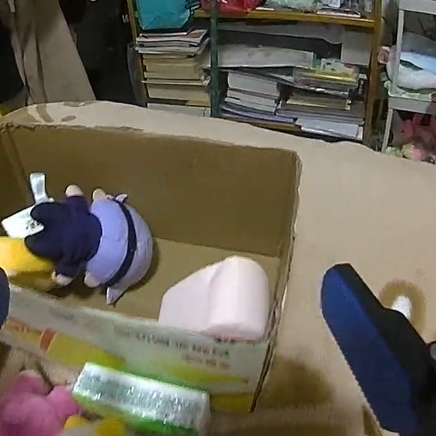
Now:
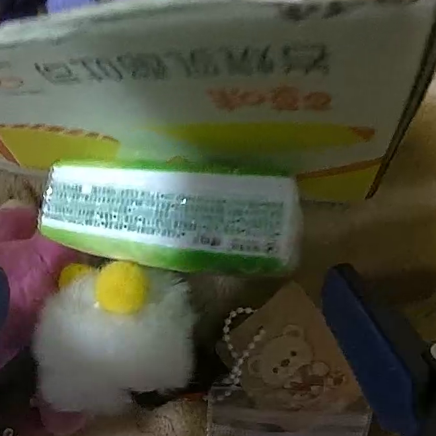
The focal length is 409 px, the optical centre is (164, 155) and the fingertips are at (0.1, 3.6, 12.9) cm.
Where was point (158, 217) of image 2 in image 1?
[139, 401]
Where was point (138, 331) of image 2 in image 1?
out of view
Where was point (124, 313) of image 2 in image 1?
out of view
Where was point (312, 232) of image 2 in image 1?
[214, 426]
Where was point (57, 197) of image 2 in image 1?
[86, 379]
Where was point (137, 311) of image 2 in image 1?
out of view
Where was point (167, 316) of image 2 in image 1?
out of view
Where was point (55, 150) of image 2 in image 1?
[80, 353]
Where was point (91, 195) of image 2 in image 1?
[105, 383]
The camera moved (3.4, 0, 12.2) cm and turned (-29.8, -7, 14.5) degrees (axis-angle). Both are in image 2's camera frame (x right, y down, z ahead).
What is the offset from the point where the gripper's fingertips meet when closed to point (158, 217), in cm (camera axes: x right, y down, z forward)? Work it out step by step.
In image 1: (139, 401)
Lens distortion: too large to triangulate
Depth ≈ 11.0 cm
Right of the camera = (x - centre x) * depth / focal length = (158 - 164) * 11.0 / 409 = -0.2 cm
Down from the camera = (y - centre y) * depth / focal length = (217 - 155) * 11.0 / 409 = 1.7 cm
Offset = (right, down, depth) - fingertips = (-0.2, 1.7, 11.0) - (0.1, 3.6, 12.9) = (-0.3, -1.9, -1.9) cm
Between the fingers? no
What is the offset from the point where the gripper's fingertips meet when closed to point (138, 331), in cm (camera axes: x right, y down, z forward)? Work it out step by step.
In image 1: out of view, so can't triangulate
Depth ≈ 10.7 cm
Right of the camera ≈ -0.7 cm
Down from the camera ≈ 4.9 cm
Offset = (right, down, depth) - fingertips = (-0.7, 4.9, 10.7) - (0.1, 3.6, 12.9) = (-0.8, 1.3, -2.2) cm
Between the fingers? yes
